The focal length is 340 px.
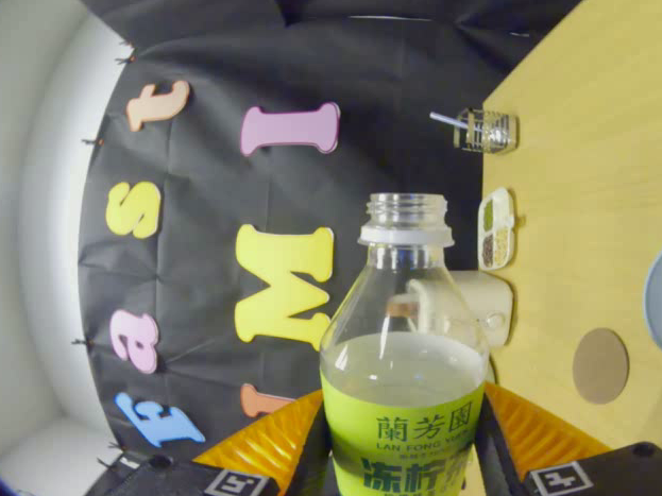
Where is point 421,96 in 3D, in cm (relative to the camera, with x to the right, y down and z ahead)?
(21.9, -46.5, 80.1)

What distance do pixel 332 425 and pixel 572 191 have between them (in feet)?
1.633

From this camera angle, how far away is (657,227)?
22.9 cm

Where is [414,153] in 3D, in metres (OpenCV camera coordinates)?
(0.203, -0.275, 0.815)

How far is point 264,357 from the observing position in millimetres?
916

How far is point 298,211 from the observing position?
882mm

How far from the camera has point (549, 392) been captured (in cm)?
40.1

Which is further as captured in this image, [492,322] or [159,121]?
[159,121]

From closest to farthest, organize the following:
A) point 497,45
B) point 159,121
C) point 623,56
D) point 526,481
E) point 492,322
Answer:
point 526,481
point 623,56
point 492,322
point 497,45
point 159,121

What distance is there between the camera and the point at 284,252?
2.935 ft

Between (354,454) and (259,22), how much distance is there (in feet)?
3.828

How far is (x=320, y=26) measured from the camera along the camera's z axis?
825mm

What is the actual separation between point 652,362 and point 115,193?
1.392 meters

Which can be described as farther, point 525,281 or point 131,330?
point 131,330

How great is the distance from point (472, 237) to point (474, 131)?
317mm

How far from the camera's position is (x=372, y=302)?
109 millimetres

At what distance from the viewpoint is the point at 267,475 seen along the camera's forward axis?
7.5 cm
